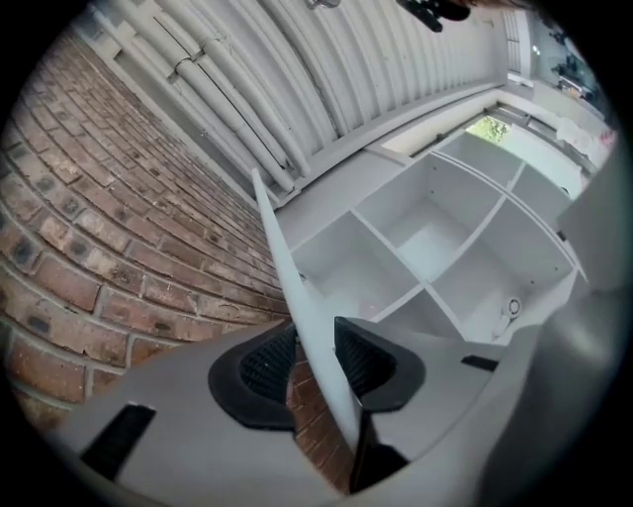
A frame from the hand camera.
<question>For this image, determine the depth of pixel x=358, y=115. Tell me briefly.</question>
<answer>Pixel x=358, y=115 has a depth from the camera of 110.0 centimetres.</answer>
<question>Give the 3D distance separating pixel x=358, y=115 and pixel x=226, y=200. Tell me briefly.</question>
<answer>Pixel x=358, y=115 and pixel x=226, y=200 sit about 141.3 centimetres from each other.</answer>
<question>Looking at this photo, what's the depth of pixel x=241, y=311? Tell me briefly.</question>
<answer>Pixel x=241, y=311 has a depth from the camera of 35.4 centimetres.</answer>
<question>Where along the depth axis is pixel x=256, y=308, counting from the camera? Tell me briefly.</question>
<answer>Looking through the camera, pixel x=256, y=308 is about 41.2 centimetres away.</answer>
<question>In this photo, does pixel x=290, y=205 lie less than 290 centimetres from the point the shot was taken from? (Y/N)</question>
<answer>Y</answer>
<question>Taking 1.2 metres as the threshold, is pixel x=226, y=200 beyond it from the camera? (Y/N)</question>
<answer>N</answer>
